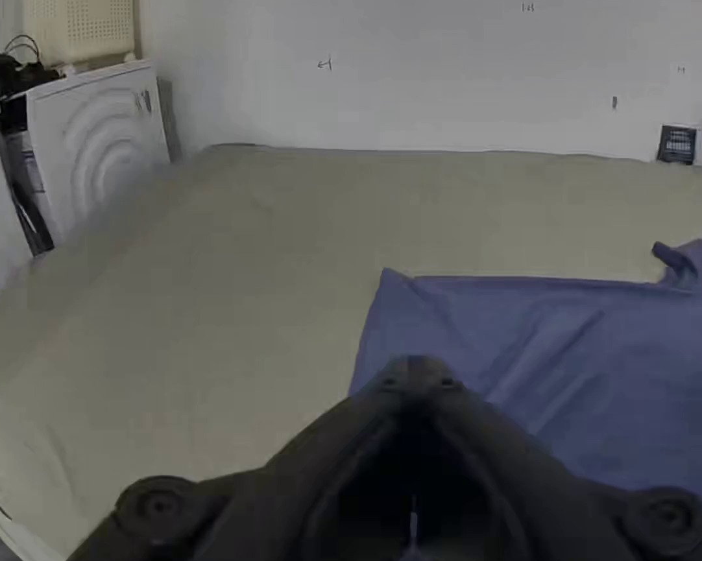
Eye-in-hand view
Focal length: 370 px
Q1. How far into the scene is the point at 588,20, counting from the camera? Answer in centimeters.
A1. It's about 75.0 cm away.

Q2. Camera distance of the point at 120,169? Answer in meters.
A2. Approximately 0.959 m.

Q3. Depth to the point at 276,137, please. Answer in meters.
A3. 1.205 m or so.

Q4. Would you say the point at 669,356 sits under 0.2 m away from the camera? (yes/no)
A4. No.

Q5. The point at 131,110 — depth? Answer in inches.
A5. 37.4 in, roughly.

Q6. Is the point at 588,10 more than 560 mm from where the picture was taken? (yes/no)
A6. Yes.

